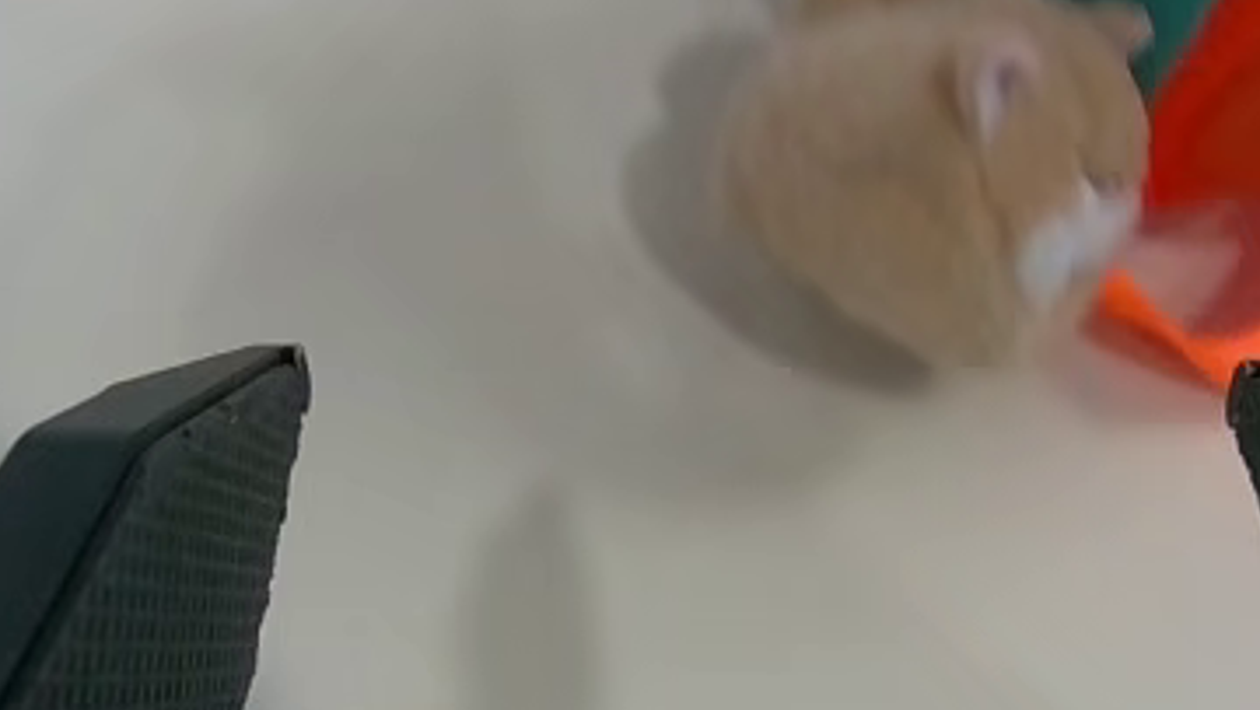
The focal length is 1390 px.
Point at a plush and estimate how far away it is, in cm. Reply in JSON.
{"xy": [932, 152], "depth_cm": 19.8}
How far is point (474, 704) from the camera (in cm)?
20.8
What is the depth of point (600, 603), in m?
0.219
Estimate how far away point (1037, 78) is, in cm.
19.9
